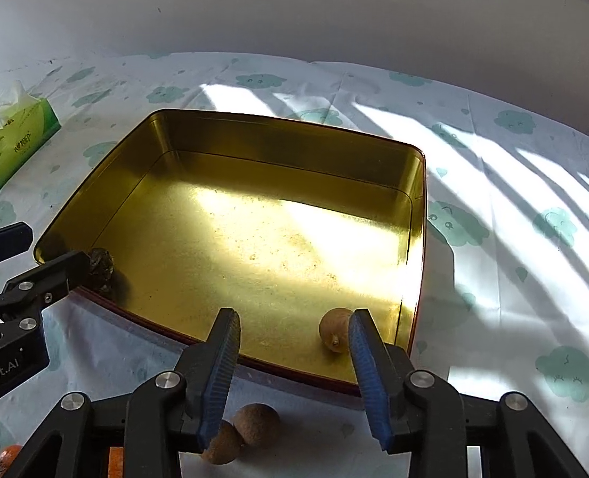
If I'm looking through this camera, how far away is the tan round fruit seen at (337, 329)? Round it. 17 centimetres
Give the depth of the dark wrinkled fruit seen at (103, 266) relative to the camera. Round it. 19 centimetres
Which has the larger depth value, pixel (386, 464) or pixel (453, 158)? pixel (453, 158)
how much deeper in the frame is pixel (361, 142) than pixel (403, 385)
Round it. 16 centimetres
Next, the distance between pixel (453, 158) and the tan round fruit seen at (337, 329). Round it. 22 centimetres
